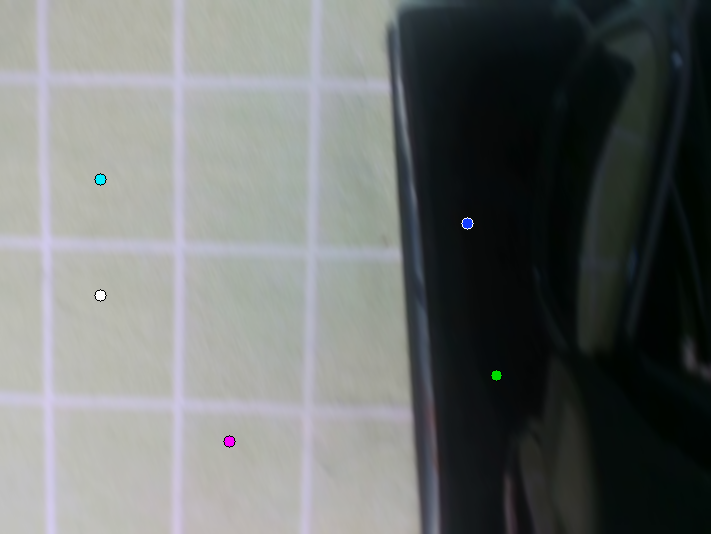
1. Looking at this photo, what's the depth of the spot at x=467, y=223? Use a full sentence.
The depth of the spot at x=467, y=223 is 183 mm.
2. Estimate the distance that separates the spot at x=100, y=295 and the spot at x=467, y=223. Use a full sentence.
The real-world distance between the spot at x=100, y=295 and the spot at x=467, y=223 is approximately 111 mm.
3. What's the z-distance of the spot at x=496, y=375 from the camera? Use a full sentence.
Seen from the camera, the spot at x=496, y=375 lies at a depth of 186 mm.
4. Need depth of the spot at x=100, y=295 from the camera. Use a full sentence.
The distance from the camera to the spot at x=100, y=295 is 204 mm.
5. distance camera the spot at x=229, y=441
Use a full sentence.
The estimated depth of the spot at x=229, y=441 from the camera is 207 mm.
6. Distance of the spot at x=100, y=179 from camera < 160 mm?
No.
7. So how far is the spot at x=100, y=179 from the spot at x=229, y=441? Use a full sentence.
The 3D distance between the spot at x=100, y=179 and the spot at x=229, y=441 comes to 87 mm.
